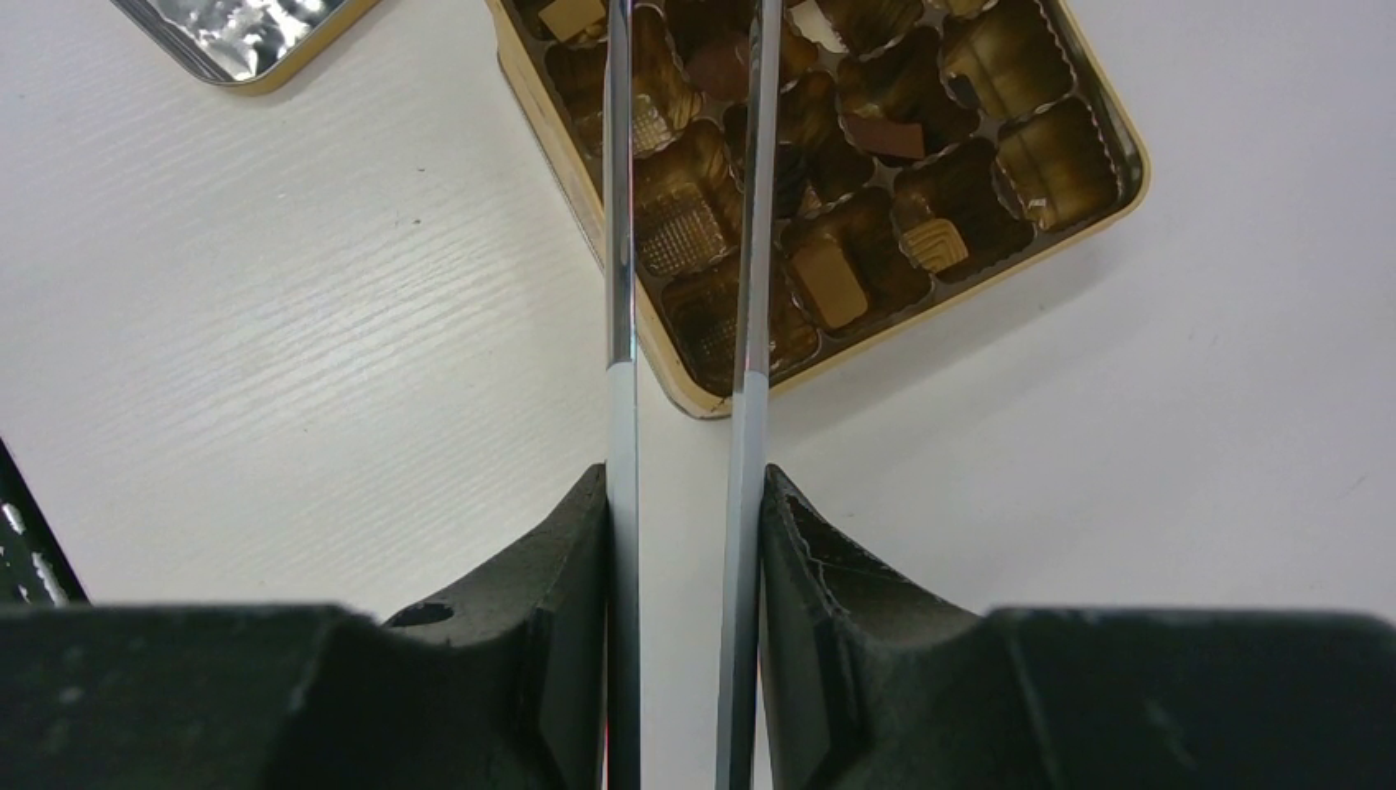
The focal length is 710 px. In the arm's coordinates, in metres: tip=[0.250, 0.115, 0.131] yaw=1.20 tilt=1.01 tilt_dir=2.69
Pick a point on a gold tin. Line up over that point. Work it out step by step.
Gold tin: pixel (957, 127)
Spot straight below the gripper: (649, 479)
Error right in the image ~ 0.105 m
Error up in the image ~ 0.125 m
Image right, in the arm's axes = (cos(yaw), sin(yaw)) = (cos(1.20), sin(1.20)) = (0.362, 0.932)
Image up, in the arm's axes = (-sin(yaw), cos(yaw)) = (-0.932, 0.362)
Move = error right * image right + error up * image up = 0.105 * (0.362, 0.932) + 0.125 * (-0.932, 0.362) = (-0.078, 0.143) m
Goal = tip + move = (0.250, 0.115) + (-0.078, 0.143) = (0.172, 0.258) m
Distance to move = sqrt((-0.078)**2 + 0.143**2) = 0.163 m
Lined up before moving (within 0.02 m)? 0.163 >= 0.02, so no
